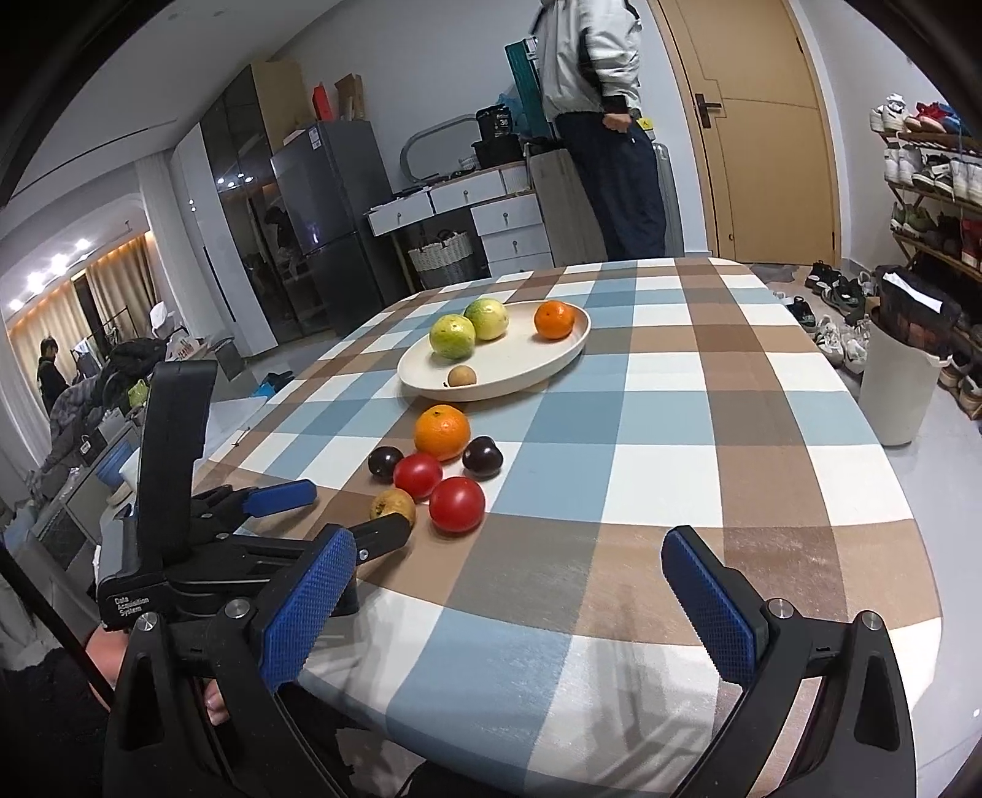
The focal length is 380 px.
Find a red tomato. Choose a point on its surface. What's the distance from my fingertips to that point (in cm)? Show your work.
Where the fingertips would meet: at (511, 529), depth ≈ 12.9 cm
Red tomato: at (455, 503), depth ≈ 19.6 cm
Ahead = object depth − fingertip depth = 19.6 − 12.9 = 6.7 cm
Right of the fingertips ≈ -2.9 cm
Down from the fingertips ≈ 0.5 cm
Straight-line distance = √(ahead² + right² + down²) = √(6.7² + (-2.9)² + 0.5²) = 7.3 cm
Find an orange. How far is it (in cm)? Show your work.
Position in the image: (553, 317)
Edge pixels: (535, 315), (573, 325)
Span in pixels = √((573 − 535)² + (325 − 315)²) = 39 px
Real span ≈ 4.0 cm
Depth = focal length × real span / span in pixels = 380 × 4.0 / 39 = 39.0 cm
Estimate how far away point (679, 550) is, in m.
0.096
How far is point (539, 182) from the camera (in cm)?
149.5
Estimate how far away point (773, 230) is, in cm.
160.0
